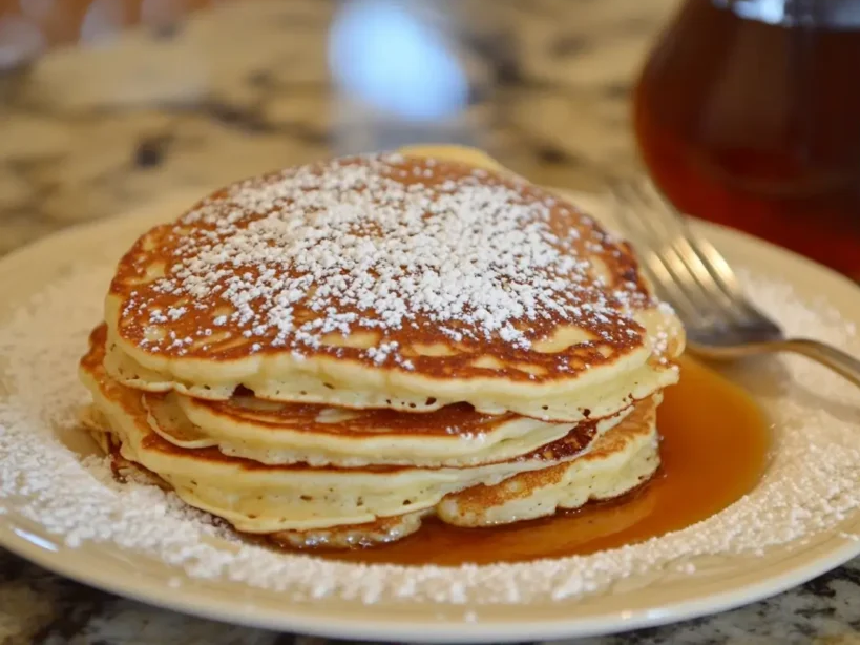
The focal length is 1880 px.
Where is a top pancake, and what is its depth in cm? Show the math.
Location: (390, 296)
Edge pixels: (114, 284), (677, 323)
Apparent span = sqrt((677 - 114)^2 + (323 - 284)^2) = 564 px
Real span ≈ 12.0 cm
Depth = focal length * real span / apparent span = 1880 * 12.0 / 564 = 40.0 cm
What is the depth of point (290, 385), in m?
0.38
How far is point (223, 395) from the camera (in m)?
0.38
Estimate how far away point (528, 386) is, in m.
0.38
